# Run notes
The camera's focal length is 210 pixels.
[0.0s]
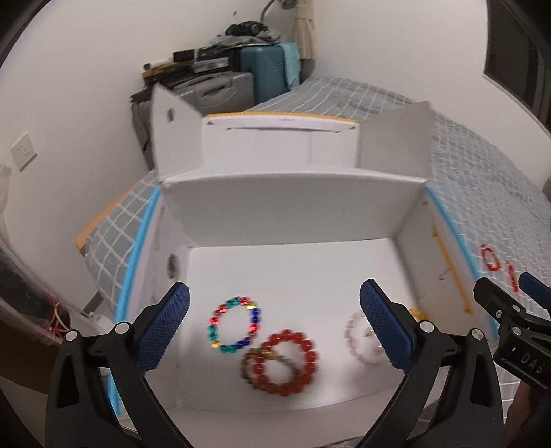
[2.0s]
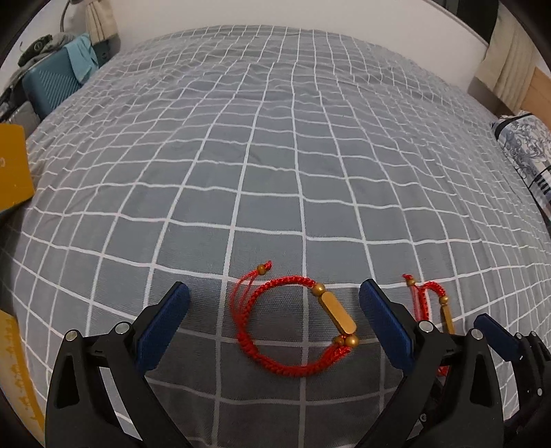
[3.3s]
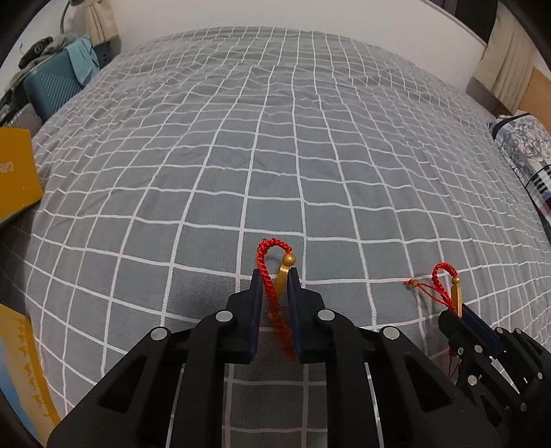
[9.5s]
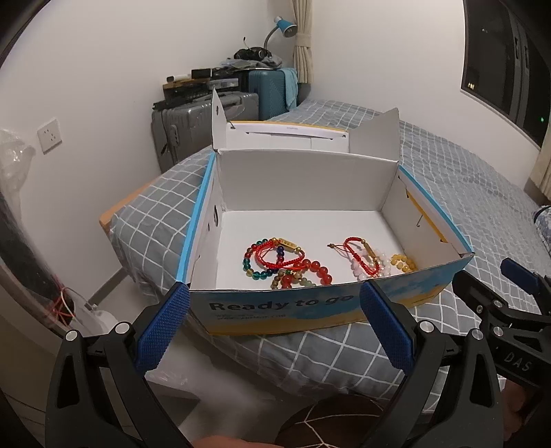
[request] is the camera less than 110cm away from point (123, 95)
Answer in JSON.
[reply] {"answer": true}
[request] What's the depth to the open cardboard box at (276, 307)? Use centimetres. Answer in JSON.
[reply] {"answer_cm": 16.9}
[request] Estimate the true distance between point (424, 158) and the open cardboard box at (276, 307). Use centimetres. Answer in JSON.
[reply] {"answer_cm": 99.4}
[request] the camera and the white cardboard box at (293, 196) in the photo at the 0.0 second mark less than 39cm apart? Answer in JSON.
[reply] {"answer": true}
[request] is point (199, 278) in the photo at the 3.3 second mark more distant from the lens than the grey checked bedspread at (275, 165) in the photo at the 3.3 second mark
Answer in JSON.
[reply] {"answer": false}
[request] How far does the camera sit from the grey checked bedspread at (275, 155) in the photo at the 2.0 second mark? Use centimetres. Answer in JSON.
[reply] {"answer_cm": 20.2}
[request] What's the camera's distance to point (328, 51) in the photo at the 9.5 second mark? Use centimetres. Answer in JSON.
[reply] {"answer_cm": 94.5}
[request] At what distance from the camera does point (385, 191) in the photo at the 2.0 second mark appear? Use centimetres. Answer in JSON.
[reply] {"answer_cm": 18.4}
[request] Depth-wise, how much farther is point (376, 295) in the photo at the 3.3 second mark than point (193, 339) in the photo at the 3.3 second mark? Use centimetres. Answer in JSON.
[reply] {"answer_cm": 7.4}
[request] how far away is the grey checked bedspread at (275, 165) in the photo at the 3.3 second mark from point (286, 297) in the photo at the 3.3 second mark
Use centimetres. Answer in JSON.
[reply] {"answer_cm": 13.7}
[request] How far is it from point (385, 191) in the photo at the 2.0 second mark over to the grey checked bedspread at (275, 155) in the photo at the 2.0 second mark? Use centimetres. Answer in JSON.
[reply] {"answer_cm": 11.4}
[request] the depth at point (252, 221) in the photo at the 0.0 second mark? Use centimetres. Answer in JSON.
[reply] {"answer_cm": 26.2}
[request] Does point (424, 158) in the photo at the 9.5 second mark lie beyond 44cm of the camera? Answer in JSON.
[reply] {"answer": true}
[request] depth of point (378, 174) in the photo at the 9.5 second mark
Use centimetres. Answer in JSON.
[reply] {"answer_cm": 35.5}
